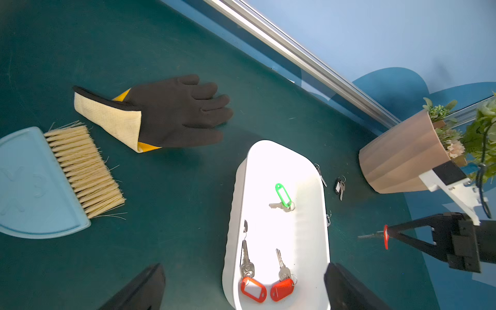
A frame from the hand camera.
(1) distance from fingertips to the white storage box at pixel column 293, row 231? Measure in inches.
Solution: ~9.5 inches
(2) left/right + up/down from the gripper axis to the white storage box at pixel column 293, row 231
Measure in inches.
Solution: 3.4 inches to the right / 6.1 inches down
